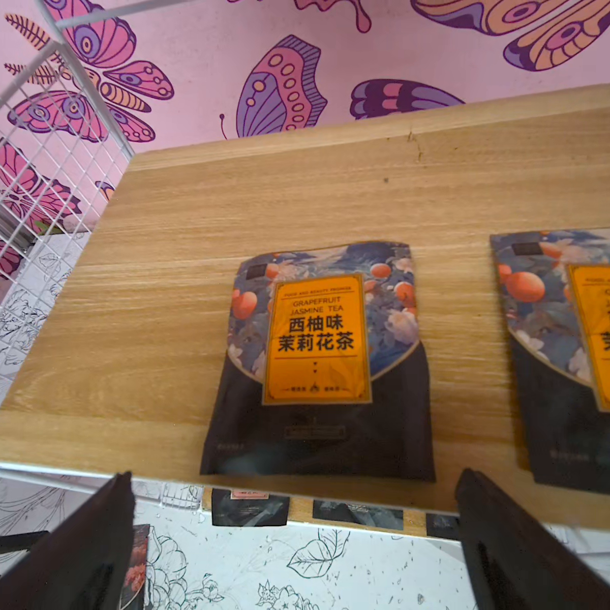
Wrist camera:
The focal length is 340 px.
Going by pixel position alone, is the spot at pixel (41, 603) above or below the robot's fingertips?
below
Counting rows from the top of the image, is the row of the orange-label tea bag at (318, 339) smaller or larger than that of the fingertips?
smaller
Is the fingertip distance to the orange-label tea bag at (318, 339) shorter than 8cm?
yes
